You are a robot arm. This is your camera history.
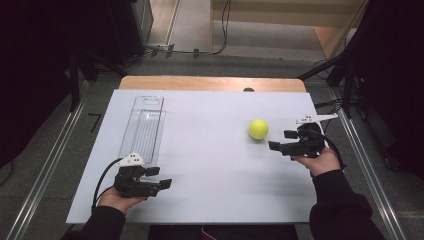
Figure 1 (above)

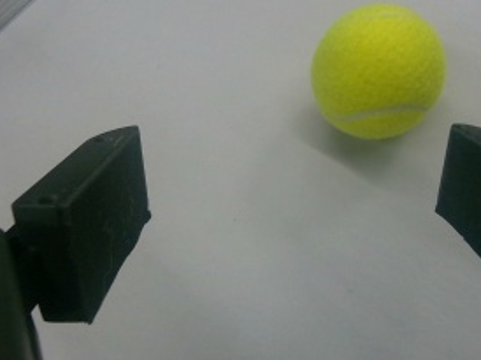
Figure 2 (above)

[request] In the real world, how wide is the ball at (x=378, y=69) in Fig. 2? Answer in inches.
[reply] approx. 2.4 inches
